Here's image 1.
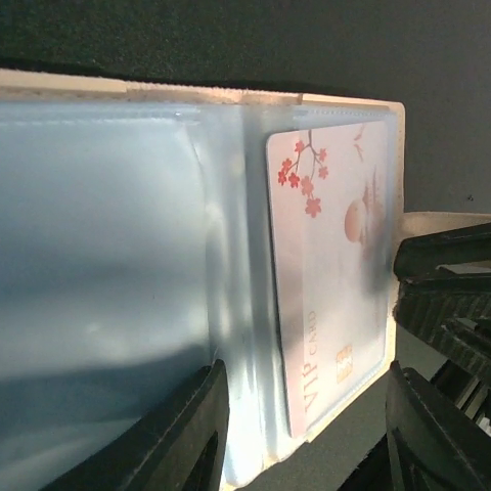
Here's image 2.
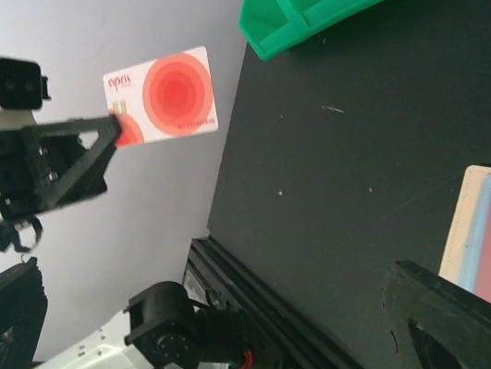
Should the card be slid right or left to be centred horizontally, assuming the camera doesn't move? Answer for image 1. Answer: left
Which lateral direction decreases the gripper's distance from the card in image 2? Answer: left
